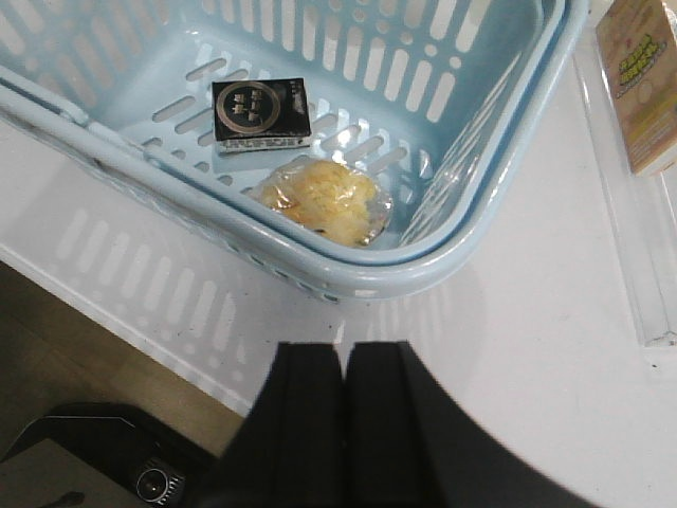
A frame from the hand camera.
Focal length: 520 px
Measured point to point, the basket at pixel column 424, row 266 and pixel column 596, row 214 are 28.8 cm apart.
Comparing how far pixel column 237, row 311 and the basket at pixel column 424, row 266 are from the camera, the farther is pixel column 237, row 311.
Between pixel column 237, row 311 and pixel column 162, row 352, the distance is 5.9 cm.
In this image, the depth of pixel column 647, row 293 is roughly 40.9 cm.
